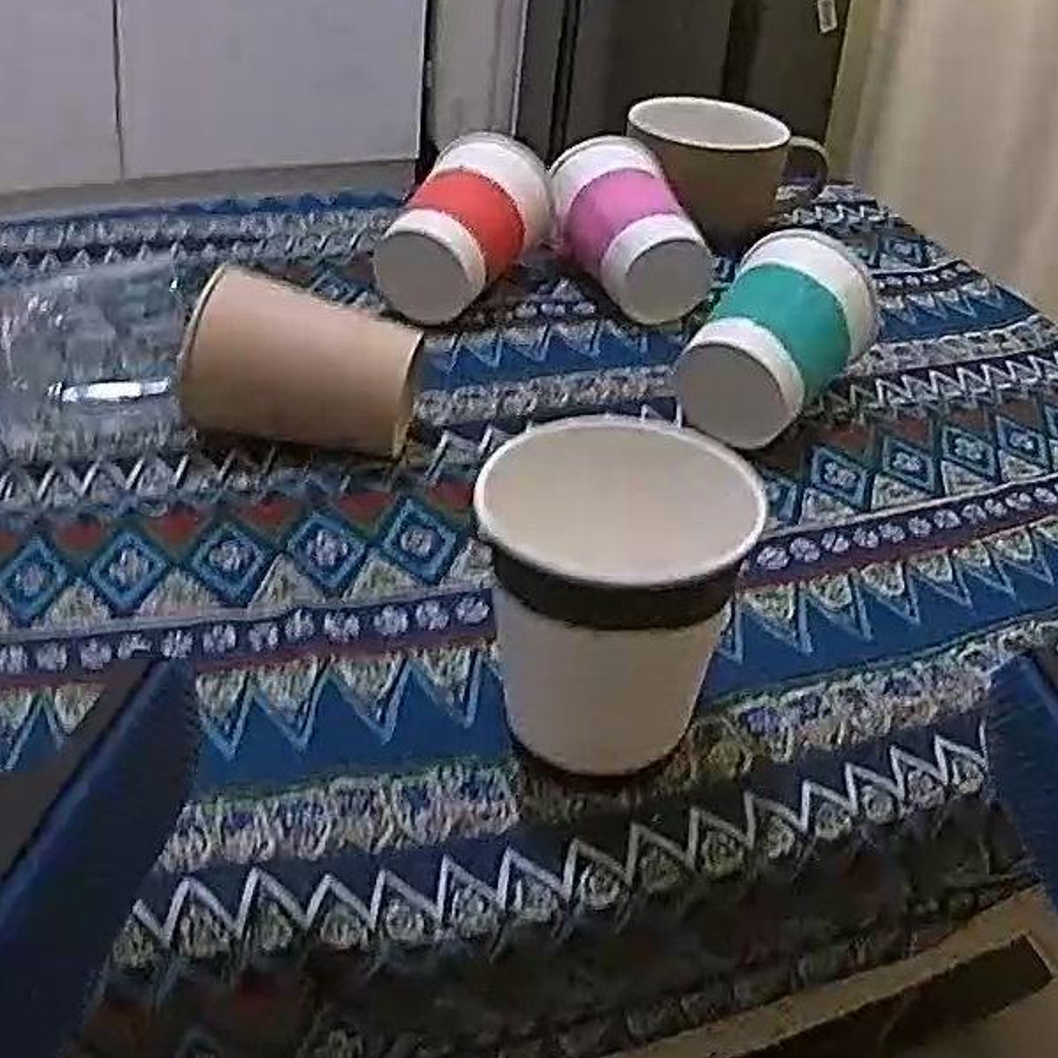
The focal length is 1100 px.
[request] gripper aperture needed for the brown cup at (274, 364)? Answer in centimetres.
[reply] ~6 centimetres
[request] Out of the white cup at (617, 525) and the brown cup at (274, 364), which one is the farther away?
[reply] the brown cup
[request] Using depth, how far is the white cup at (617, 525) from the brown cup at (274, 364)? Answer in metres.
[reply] ~0.18 metres
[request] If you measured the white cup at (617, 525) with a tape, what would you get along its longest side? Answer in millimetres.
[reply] ~99 millimetres
